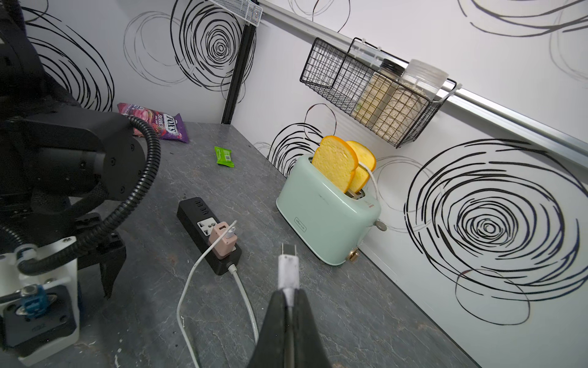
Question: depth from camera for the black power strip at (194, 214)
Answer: around 40.3 cm

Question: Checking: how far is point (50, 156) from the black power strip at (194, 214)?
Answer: around 25.7 cm

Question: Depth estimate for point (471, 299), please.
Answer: around 47.8 cm

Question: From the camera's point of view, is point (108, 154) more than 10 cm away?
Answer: yes

